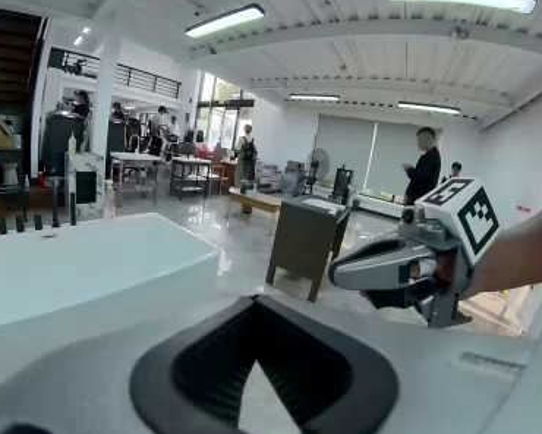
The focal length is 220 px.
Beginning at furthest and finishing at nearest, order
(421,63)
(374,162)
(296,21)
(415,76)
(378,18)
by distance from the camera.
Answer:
(374,162)
(415,76)
(421,63)
(296,21)
(378,18)

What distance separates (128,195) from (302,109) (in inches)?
171.86

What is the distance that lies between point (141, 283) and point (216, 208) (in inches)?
124.55

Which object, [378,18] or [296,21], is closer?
[378,18]

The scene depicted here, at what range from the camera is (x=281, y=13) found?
209.7 cm

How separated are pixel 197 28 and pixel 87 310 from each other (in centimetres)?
305.9

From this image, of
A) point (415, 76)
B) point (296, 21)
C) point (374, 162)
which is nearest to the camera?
point (296, 21)

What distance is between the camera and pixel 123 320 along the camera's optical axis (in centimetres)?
76.7

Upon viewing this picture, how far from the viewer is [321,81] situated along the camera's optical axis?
4191mm

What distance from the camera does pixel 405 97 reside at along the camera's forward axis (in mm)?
4056

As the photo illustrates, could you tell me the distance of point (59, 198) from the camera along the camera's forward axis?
2.327m

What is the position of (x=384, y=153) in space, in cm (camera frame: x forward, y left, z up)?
(489.0, -271.9, 145.5)

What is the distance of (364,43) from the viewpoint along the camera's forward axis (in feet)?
8.164

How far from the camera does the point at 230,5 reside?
6.466 ft

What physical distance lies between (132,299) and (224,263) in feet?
4.776

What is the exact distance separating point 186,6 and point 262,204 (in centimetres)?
292.2

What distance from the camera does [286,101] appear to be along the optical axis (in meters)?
5.151

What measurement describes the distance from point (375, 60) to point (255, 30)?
6.479 feet

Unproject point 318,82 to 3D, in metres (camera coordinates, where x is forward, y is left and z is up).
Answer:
(4.236, -1.084, 2.849)

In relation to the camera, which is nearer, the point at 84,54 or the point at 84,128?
the point at 84,128

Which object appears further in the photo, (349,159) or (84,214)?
(349,159)

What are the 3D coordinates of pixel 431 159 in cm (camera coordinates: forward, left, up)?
(210.8, -175.1, 58.1)

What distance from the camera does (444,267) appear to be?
0.213 meters
